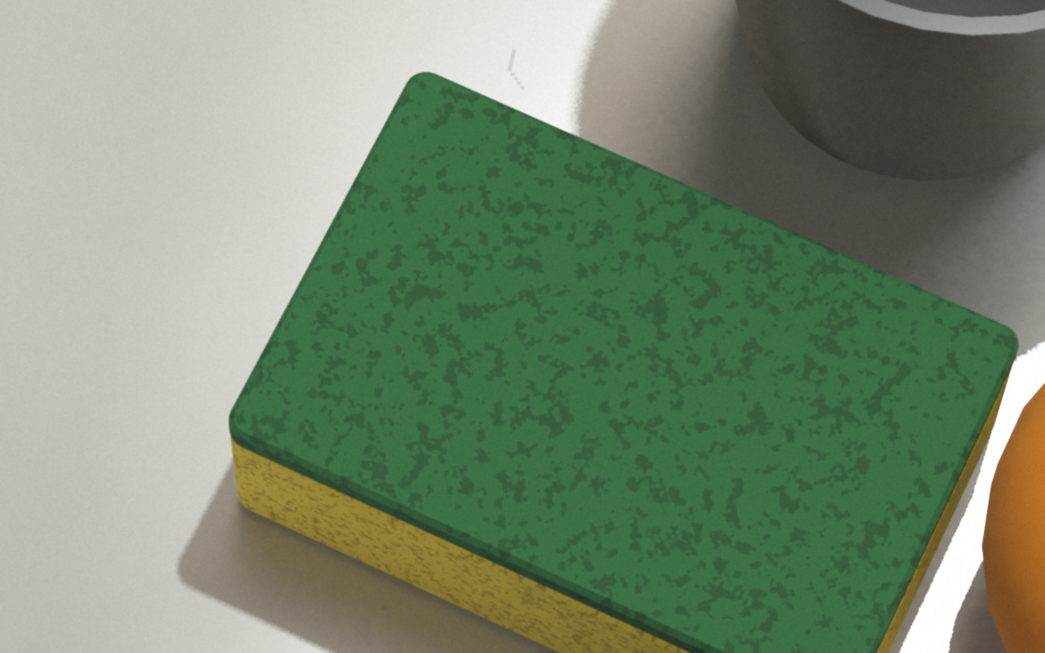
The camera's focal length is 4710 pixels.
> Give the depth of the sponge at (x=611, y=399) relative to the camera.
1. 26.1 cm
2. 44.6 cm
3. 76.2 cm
3.
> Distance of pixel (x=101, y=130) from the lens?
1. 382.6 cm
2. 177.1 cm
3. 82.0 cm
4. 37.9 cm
3.
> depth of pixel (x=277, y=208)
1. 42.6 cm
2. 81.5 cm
2.
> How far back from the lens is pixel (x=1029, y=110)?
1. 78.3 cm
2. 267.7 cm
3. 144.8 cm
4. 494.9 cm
1.
